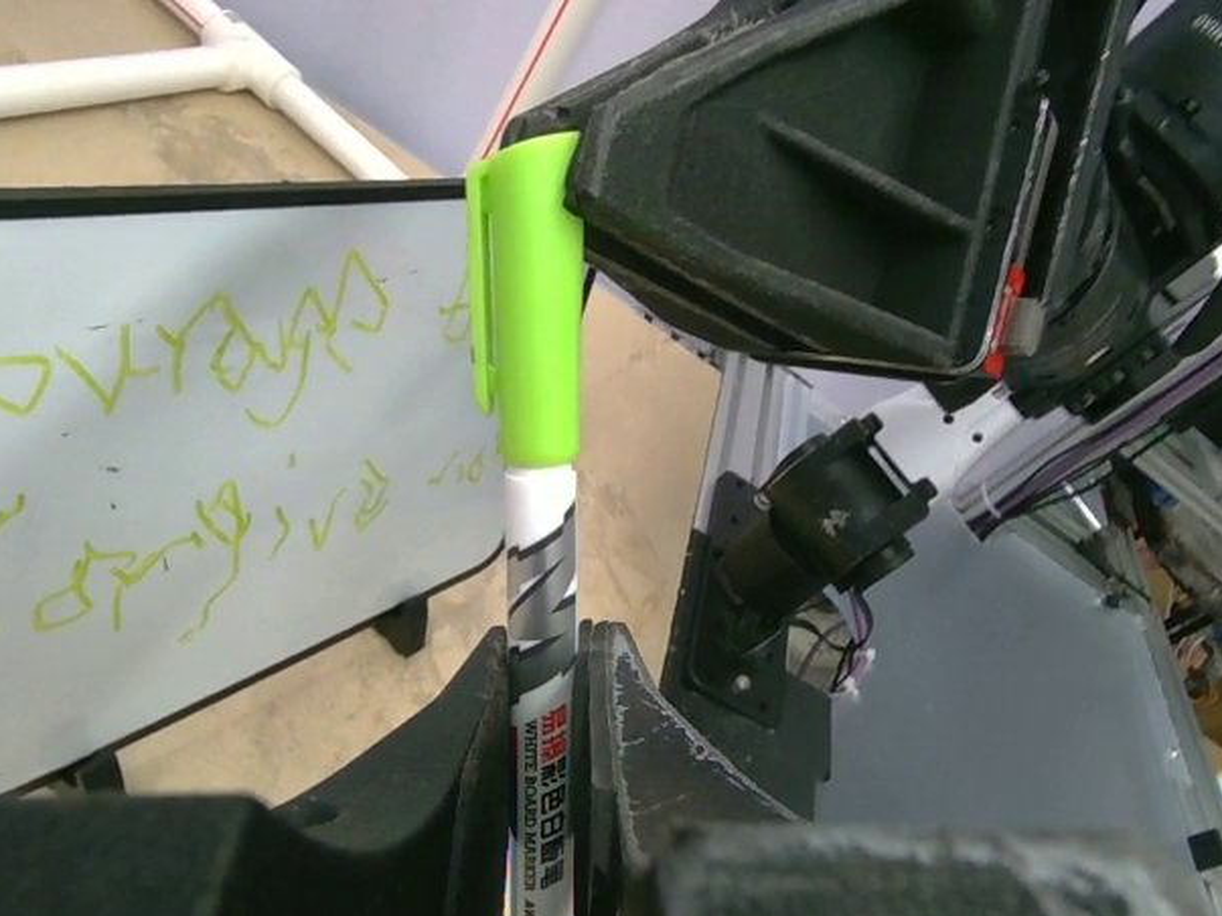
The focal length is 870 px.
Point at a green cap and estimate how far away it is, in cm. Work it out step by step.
Position in the image: (527, 234)
Endpoints: (522, 143), (532, 467)
Span in the image = sqrt((532 - 522)^2 + (467 - 143)^2) = 324 px
True span: about 4.1 cm
Depth = focal length * true span / span in the image = 870 * 4.1 / 324 = 11.0 cm
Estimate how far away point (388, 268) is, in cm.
28.1
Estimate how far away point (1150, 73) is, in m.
0.205
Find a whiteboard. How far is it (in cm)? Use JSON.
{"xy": [114, 434], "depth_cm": 24.1}
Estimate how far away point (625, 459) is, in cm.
61.8
